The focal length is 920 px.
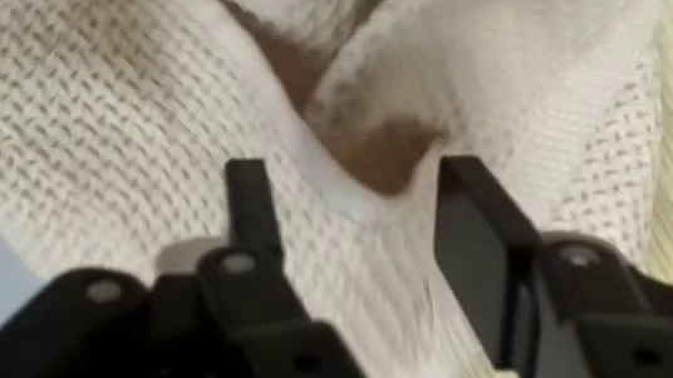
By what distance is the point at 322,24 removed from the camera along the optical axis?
215mm

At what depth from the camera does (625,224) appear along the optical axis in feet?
0.832

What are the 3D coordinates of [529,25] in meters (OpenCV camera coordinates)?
(0.044, -0.038, 0.222)

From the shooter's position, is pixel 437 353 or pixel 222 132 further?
pixel 437 353

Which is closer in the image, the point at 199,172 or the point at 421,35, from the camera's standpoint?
the point at 421,35

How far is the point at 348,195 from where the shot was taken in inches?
9.03

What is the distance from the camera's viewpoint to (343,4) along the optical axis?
21.2 cm

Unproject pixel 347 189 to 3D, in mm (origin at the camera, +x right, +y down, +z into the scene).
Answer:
(2, 0, 228)

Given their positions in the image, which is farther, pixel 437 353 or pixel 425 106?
pixel 437 353

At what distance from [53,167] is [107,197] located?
16 mm

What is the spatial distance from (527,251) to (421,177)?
98 mm

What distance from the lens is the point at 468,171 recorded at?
164 millimetres

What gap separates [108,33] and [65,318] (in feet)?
0.413

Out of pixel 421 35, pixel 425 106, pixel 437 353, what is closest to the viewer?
pixel 421 35

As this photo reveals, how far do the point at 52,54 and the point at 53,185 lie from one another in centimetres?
3.5

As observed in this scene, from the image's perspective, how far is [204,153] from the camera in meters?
0.233

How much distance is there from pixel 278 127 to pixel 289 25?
25 mm

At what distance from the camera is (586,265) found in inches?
5.12

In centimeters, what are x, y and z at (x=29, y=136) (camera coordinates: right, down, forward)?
(-8.0, -1.3, 22.9)

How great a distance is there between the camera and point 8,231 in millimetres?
245

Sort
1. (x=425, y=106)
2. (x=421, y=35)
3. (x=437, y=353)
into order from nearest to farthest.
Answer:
1. (x=421, y=35)
2. (x=425, y=106)
3. (x=437, y=353)

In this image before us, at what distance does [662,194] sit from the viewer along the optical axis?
0.277 m

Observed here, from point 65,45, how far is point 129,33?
0.054ft
